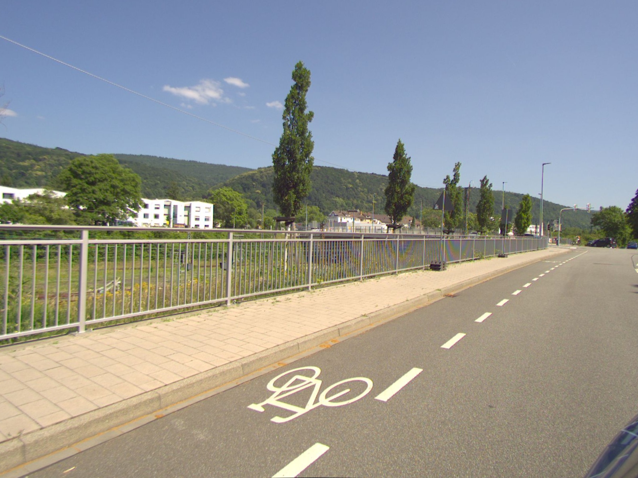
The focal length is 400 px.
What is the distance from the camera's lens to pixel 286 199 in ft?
35.8

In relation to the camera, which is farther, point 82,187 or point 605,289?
point 82,187

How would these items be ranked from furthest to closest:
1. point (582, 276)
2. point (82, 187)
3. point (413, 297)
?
point (82, 187)
point (582, 276)
point (413, 297)

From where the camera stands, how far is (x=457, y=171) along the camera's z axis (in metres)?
22.6

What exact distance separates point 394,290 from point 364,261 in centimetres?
188

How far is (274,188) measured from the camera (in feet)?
36.7

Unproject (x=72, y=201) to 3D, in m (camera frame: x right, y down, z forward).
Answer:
(-47.37, -6.94, 75.52)

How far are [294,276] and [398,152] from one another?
8981 mm

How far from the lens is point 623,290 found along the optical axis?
1090cm

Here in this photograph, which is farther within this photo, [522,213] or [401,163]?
[522,213]

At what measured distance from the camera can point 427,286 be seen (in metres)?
10.3

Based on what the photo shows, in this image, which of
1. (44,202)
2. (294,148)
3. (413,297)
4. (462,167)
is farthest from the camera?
(44,202)

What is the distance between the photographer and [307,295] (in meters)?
8.20

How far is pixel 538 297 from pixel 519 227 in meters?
33.6

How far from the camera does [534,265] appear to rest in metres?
20.2

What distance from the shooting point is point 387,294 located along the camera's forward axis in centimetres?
886

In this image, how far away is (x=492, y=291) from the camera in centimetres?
1053

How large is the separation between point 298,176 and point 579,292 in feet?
26.3

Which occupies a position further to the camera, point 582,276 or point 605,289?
point 582,276

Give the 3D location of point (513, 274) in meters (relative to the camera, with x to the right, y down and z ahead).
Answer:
(7.55, 1.31, 15.45)

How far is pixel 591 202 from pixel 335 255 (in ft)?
210

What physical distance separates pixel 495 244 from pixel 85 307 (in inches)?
930

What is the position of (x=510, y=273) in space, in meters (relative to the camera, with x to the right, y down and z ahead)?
(7.46, 1.31, 15.49)
